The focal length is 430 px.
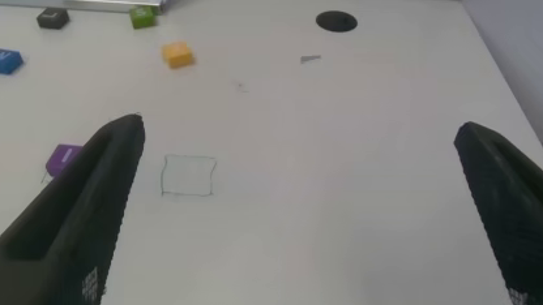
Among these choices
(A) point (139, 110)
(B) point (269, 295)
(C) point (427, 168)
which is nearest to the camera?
(B) point (269, 295)

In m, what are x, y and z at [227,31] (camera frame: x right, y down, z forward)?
(-0.060, -0.166, 0.580)

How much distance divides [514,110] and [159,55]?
16.92 inches

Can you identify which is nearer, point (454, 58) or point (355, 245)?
point (355, 245)

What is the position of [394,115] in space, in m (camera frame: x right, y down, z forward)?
(0.137, -0.041, 0.471)

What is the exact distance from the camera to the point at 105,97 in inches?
18.81

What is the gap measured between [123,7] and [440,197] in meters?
0.493

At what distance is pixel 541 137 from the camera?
1.585 ft

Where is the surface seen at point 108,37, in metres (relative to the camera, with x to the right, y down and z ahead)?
(-0.218, -0.155, 0.564)

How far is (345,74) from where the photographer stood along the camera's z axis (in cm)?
52.1

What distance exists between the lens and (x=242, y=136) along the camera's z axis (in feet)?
1.449

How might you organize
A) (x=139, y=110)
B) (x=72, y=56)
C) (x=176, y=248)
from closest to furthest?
1. (x=176, y=248)
2. (x=139, y=110)
3. (x=72, y=56)

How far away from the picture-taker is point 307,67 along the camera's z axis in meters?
0.530

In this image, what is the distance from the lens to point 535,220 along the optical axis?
0.090 meters

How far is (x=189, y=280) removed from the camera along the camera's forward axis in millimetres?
330

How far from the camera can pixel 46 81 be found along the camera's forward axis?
49.6cm

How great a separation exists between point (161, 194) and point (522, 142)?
0.373 metres

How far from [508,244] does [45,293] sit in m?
0.098

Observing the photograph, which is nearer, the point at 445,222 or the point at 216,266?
the point at 216,266

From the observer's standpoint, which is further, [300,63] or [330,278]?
[300,63]

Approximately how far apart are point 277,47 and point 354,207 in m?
0.266

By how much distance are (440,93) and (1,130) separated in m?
0.487

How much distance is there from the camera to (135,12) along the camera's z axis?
577 millimetres
